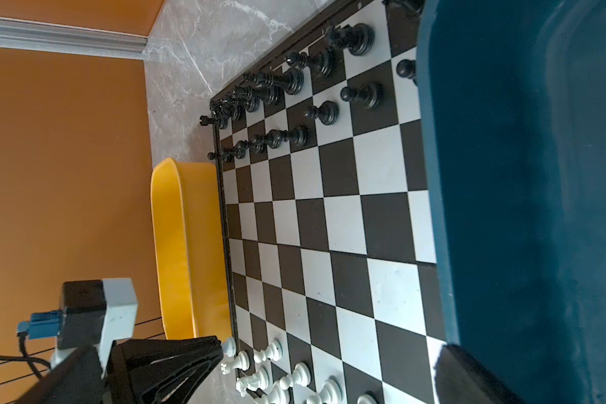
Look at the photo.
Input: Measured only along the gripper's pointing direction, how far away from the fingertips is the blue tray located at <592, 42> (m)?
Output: about 0.076 m
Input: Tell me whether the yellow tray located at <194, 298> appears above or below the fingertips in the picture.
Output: above
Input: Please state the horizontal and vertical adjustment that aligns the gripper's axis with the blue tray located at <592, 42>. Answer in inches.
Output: 5.0 in to the right, 2.7 in up
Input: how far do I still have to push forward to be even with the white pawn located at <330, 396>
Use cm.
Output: about 9.0 cm
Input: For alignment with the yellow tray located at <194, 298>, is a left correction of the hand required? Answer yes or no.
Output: yes
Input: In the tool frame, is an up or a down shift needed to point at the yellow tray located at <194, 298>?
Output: down
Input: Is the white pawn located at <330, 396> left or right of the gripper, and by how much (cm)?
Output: 4.8 cm to the right
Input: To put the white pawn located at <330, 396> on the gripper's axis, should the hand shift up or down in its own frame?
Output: down
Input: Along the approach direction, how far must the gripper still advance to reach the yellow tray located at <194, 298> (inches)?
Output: about 8.7 in
